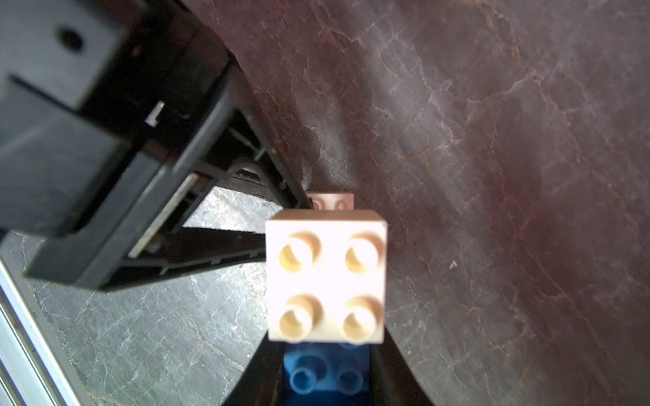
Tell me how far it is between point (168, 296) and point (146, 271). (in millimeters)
123 millimeters.
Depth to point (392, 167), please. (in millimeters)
153 millimeters.
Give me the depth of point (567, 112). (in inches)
5.8 inches.
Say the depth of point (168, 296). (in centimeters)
16.5 centimeters.
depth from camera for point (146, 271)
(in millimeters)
67 millimeters.
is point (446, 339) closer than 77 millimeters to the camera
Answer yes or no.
No.
